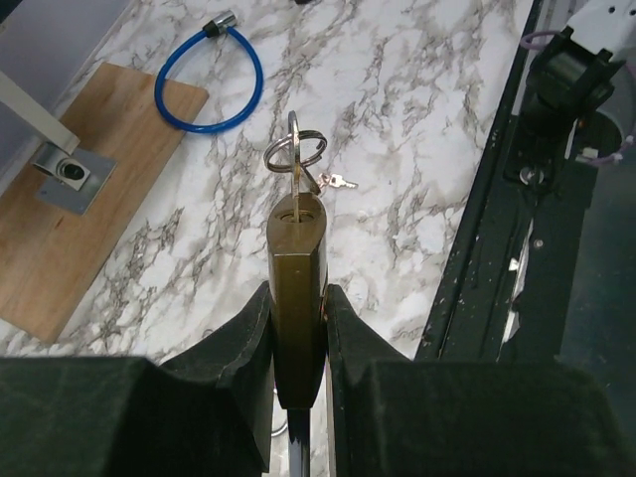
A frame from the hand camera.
In this image, the depth of the spot at pixel (60, 146) is roughly 542 mm.
The extra depth of the spot at pixel (77, 86) over the spot at pixel (489, 145) is 133 mm.
Between the spot at pixel (372, 169) and the spot at pixel (297, 243), the nearer to the camera turns out to be the spot at pixel (297, 243).
Relative to the camera, the spot at pixel (423, 245) sits at a depth of 511 mm.
The estimated distance from the spot at pixel (60, 146) to the spot at pixel (489, 145) is 609 mm.
The distance between the camera and the spot at pixel (611, 367) comes out to 434 mm.
